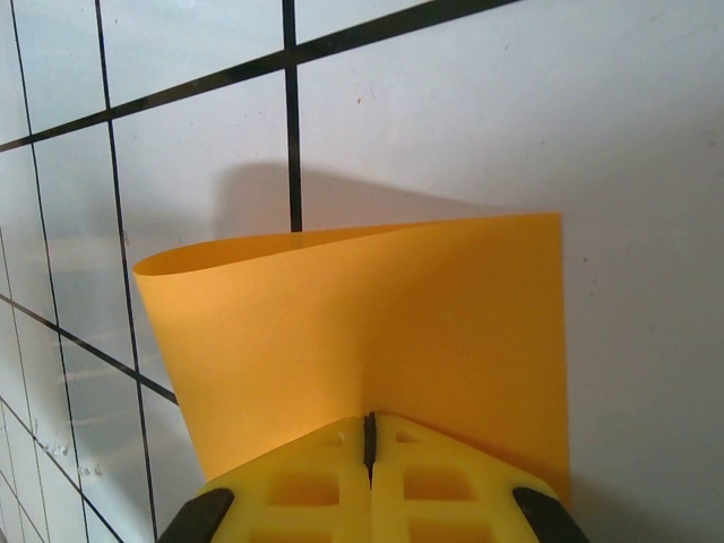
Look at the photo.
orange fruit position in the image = no orange fruit visible
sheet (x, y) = (373, 328)
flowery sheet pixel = not found
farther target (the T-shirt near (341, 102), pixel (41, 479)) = not visible
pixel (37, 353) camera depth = 28 centimeters
